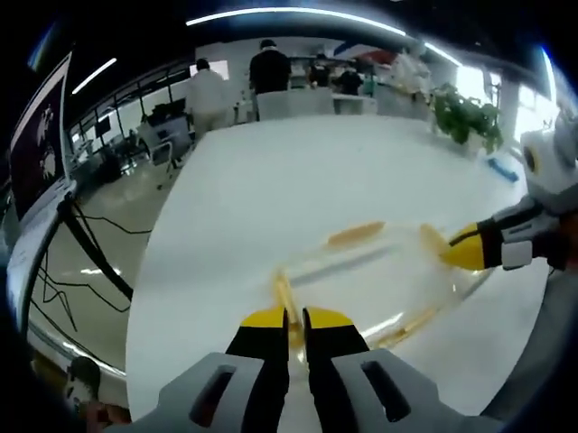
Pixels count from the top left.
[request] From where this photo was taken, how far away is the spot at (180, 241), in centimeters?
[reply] about 28.8 centimeters
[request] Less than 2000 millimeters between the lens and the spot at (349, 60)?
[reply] no
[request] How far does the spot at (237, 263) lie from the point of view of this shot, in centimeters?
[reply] about 24.4 centimeters
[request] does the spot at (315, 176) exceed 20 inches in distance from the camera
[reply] no
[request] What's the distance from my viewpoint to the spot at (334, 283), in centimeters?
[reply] about 20.8 centimeters
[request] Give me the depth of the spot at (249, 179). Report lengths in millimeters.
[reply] about 429 millimeters
